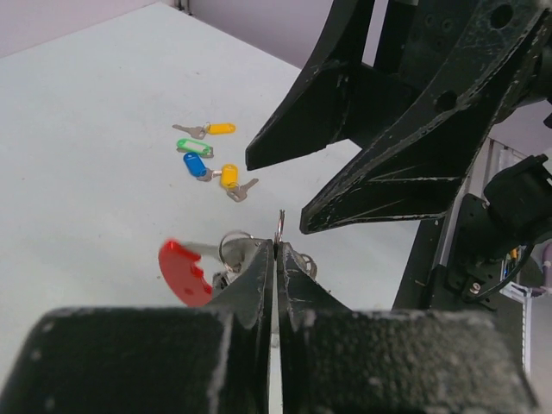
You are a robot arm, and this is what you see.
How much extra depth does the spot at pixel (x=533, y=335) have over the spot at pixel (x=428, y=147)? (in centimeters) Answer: 26.6 centimetres
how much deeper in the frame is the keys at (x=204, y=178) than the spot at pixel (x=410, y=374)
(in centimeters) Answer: 43.9 centimetres
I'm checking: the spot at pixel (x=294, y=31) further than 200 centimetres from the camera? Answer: no
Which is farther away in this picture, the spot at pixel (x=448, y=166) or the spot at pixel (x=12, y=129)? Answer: the spot at pixel (x=12, y=129)
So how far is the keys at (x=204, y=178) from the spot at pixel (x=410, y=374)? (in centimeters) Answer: 45.7 centimetres
